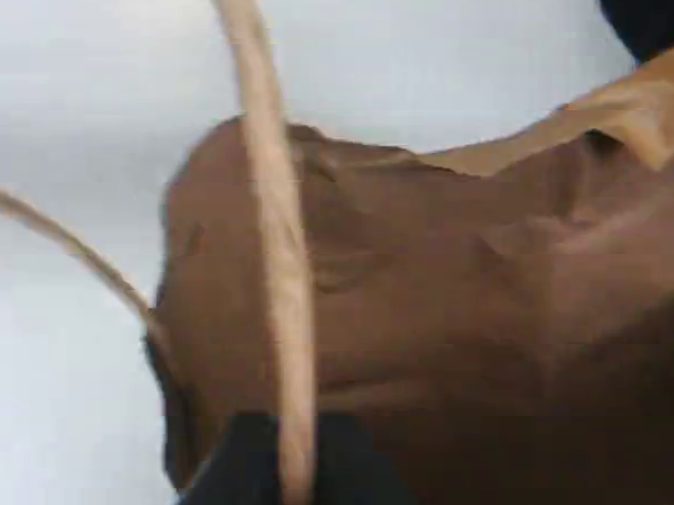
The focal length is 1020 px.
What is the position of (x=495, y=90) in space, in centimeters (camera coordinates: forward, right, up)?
(75.2, 11.5, 11.8)

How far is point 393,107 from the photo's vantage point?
2.347ft

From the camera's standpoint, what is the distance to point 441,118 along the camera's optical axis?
71.1 cm

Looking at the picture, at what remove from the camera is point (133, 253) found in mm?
559

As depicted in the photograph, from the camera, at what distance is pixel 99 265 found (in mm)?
548

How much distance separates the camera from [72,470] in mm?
446

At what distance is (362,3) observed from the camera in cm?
83.0

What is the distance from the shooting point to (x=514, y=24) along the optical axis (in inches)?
33.03

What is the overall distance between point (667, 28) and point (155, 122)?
16.20 inches

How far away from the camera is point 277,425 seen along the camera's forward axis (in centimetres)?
11.3

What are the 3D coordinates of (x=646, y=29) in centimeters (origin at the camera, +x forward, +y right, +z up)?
(83.0, 24.6, 17.8)

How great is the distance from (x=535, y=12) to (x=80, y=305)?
506 mm

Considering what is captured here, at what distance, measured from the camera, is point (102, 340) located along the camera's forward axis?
508 mm

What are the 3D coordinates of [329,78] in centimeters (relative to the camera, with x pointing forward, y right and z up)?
(73.3, -0.6, 12.5)
